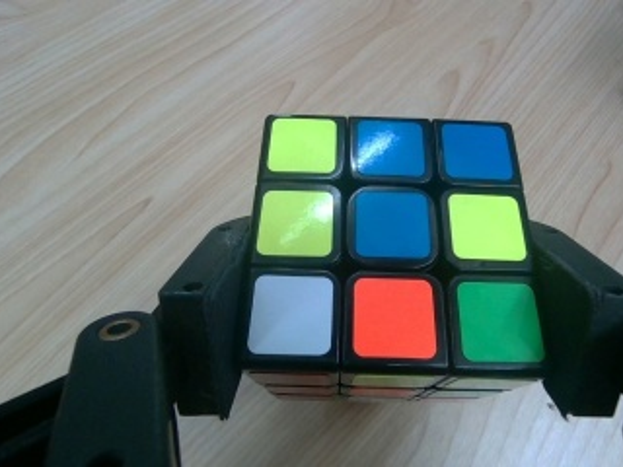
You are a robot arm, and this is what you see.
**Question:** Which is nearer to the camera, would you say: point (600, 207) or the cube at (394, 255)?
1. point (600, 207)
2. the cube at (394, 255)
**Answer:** 2.

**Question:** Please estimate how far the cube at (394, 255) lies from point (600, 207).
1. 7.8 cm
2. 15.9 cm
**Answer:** 2.

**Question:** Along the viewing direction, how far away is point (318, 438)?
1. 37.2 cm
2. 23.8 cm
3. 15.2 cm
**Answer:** 3.

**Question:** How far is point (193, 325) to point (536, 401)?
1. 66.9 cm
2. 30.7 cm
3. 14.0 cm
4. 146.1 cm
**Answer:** 3.

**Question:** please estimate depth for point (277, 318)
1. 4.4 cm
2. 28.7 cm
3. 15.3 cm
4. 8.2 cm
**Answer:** 4.

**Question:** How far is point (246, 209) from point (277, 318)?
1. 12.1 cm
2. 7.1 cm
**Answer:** 1.

